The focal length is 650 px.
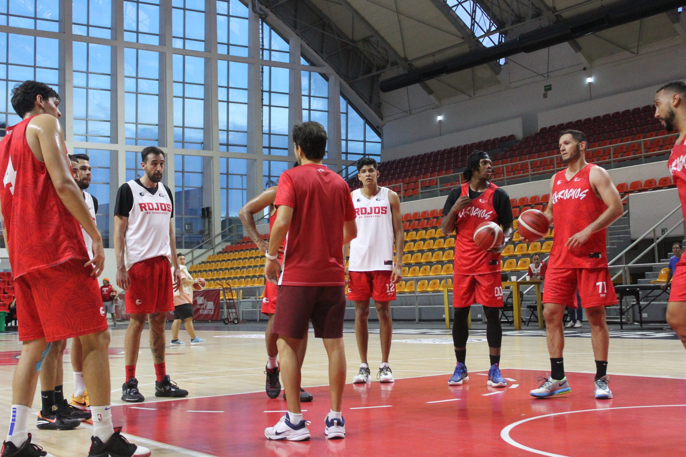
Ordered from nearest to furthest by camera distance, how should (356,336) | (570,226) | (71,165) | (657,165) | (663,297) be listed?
1. (71,165)
2. (570,226)
3. (356,336)
4. (663,297)
5. (657,165)

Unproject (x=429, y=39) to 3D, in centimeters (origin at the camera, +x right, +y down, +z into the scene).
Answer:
(338, -742, 2552)

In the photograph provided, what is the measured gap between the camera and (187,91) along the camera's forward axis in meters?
27.9

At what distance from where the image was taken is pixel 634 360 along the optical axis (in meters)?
6.66

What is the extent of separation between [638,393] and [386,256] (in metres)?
2.29

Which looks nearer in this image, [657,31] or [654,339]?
[654,339]

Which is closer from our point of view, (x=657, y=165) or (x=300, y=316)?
(x=300, y=316)

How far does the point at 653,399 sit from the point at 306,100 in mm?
27007

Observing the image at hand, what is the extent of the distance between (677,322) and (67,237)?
3003mm

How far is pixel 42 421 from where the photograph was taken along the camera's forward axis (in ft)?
12.9

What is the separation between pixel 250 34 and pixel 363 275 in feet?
80.3

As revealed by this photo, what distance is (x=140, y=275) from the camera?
5.05m

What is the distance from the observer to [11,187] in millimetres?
3264

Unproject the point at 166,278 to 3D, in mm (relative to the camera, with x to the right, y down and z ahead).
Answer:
(-1406, 397, 5180)

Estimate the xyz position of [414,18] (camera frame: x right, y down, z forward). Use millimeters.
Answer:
(2727, -7973, 24672)

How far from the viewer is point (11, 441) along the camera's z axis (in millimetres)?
3092

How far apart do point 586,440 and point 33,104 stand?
3282mm

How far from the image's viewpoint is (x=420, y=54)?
2650 centimetres

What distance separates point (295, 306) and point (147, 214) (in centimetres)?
211

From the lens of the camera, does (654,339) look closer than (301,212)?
No

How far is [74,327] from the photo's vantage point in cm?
304

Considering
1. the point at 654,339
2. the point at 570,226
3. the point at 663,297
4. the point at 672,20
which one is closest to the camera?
the point at 570,226

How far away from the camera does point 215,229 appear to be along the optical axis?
2772cm
